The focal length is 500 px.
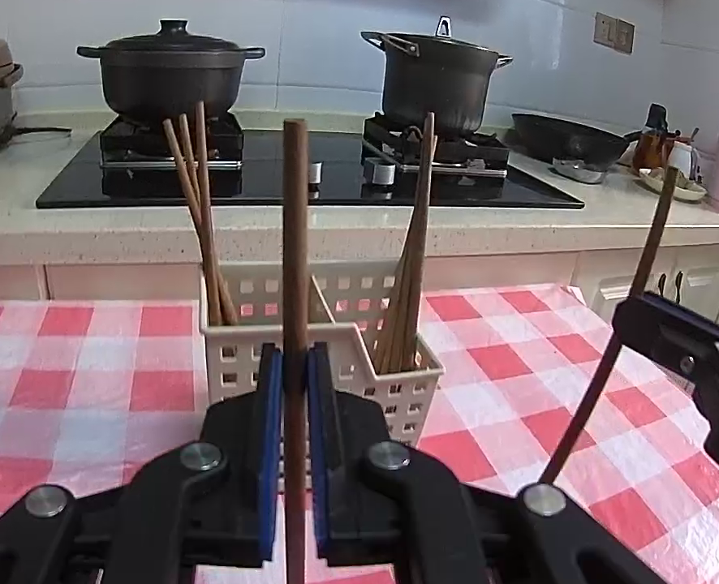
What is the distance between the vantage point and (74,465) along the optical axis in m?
0.317

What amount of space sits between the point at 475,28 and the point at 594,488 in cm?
109.6

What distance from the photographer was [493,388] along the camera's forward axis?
0.482m

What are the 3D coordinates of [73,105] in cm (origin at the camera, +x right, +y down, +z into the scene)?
(-61.0, -39.5, 89.5)

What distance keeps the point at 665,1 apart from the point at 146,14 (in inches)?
61.05

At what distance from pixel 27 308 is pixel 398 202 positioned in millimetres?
480

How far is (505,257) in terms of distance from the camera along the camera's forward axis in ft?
2.183

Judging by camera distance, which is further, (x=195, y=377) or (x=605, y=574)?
(x=195, y=377)

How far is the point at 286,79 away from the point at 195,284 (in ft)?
2.174

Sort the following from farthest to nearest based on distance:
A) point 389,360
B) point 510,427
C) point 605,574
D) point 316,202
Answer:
point 316,202 → point 510,427 → point 389,360 → point 605,574

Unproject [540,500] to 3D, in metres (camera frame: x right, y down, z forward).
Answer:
(0.030, 0.034, 0.072)

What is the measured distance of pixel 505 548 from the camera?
2.76 inches

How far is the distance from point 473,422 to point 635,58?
141.3 cm

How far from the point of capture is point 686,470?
379 mm

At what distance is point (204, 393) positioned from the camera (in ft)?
1.388

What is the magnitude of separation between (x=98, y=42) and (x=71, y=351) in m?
0.759

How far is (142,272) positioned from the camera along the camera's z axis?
20.47 inches

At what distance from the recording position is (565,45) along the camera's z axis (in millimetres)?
1193

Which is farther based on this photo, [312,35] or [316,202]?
[312,35]

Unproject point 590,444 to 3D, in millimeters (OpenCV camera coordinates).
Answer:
(215, 144, 414)

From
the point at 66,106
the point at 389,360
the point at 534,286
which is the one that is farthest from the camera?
the point at 66,106

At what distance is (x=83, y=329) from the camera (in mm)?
473
